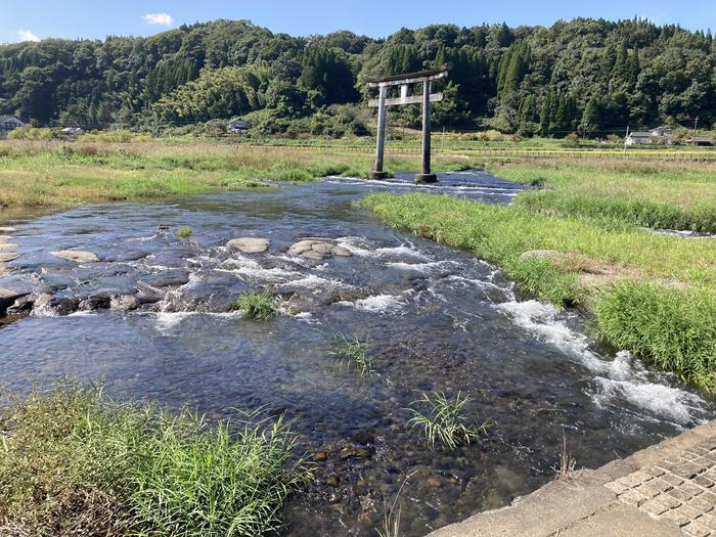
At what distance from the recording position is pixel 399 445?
17.9ft

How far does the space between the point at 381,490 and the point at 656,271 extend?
8.68m

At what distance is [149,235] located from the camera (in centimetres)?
1525

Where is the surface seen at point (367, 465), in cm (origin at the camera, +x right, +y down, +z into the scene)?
(10, 205, 508)

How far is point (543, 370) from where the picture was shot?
7285mm

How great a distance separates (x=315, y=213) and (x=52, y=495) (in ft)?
56.9

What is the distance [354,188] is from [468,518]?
26.6 meters

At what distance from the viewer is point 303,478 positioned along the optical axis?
15.5 feet

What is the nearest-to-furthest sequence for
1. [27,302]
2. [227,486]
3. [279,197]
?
[227,486] < [27,302] < [279,197]

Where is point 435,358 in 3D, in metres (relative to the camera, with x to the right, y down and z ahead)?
(1.21, 1.41, 7.66)

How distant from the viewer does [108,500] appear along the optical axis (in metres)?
3.80

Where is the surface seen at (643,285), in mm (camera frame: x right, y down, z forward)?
(5008, 305, 8586)

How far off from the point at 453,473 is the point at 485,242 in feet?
32.4

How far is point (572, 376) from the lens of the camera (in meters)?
7.10

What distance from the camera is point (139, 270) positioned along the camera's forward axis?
454 inches

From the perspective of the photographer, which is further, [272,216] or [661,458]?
[272,216]

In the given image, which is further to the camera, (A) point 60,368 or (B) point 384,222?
(B) point 384,222

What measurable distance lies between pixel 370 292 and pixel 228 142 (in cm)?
6550

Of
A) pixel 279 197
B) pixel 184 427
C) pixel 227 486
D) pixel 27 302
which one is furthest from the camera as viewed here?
pixel 279 197

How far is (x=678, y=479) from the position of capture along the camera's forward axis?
4.20m

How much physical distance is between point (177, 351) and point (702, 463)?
6.74 metres

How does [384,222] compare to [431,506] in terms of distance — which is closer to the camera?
[431,506]

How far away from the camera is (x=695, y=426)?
5.83 metres
